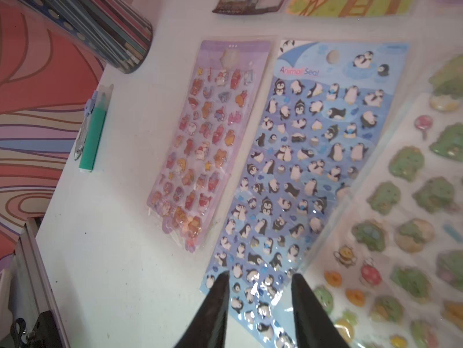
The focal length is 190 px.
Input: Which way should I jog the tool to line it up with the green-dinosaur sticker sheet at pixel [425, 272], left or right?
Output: right
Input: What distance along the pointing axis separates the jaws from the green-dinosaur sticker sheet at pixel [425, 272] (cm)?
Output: 1.4 cm
